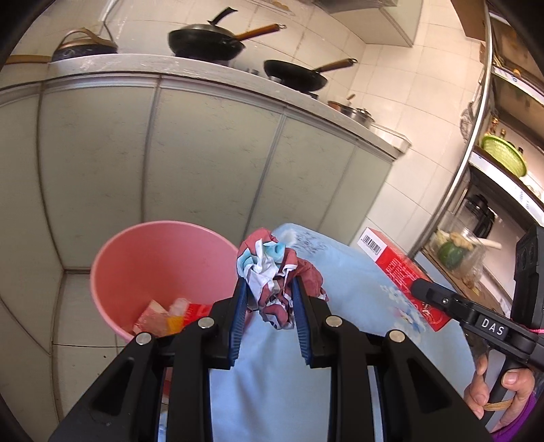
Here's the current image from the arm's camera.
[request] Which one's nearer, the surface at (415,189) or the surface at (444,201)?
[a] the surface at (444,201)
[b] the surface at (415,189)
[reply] a
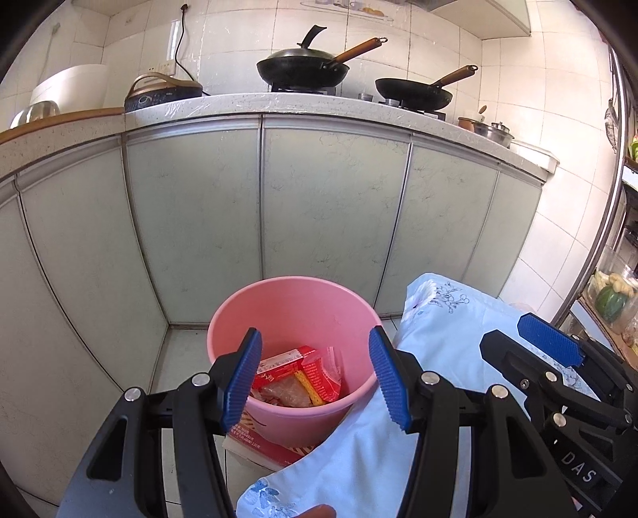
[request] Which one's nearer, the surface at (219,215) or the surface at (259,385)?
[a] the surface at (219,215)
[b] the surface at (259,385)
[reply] b
